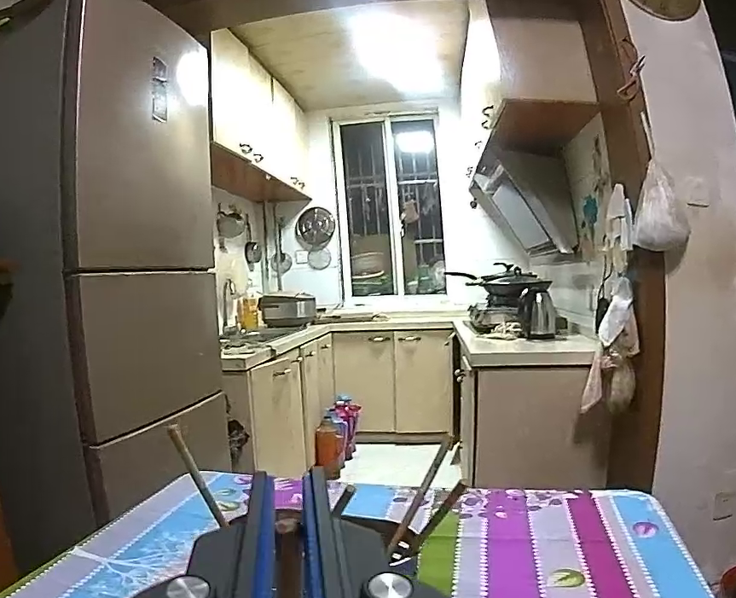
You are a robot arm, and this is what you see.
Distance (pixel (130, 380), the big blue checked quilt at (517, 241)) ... not in the image
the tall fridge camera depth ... 39.6 inches
